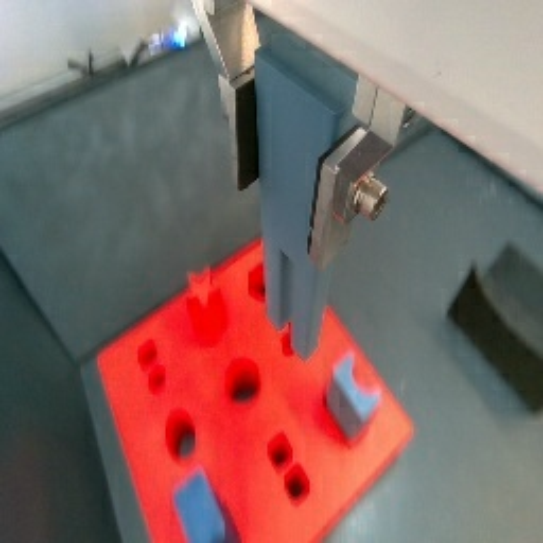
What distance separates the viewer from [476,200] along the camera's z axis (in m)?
0.505

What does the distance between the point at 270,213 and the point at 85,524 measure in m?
0.278

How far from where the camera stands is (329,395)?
11.87 inches

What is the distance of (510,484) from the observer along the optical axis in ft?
1.068

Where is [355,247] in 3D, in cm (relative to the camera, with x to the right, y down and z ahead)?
(12.8, -2.8, 47.1)

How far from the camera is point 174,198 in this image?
1.404 ft

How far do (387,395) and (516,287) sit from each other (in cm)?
23.0

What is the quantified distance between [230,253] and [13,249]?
25.1 cm

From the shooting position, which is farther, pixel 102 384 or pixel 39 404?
pixel 102 384

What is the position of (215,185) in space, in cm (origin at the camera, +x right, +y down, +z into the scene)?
(-6.7, -8.9, 44.6)

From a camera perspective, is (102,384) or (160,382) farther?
(102,384)

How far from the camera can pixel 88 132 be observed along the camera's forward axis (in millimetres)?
386

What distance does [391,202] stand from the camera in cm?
50.9

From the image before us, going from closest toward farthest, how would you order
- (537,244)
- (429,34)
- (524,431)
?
(429,34) → (524,431) → (537,244)

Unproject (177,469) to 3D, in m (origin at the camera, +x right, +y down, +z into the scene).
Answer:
(-0.079, 0.132, 0.297)

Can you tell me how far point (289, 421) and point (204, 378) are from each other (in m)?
0.091

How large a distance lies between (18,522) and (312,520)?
0.220m

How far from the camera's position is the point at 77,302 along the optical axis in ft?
1.299

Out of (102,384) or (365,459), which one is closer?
(365,459)

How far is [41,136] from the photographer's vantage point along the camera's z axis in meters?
0.369

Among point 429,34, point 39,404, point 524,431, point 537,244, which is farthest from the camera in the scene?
point 537,244

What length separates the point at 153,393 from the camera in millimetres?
331

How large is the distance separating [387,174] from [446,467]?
337 mm
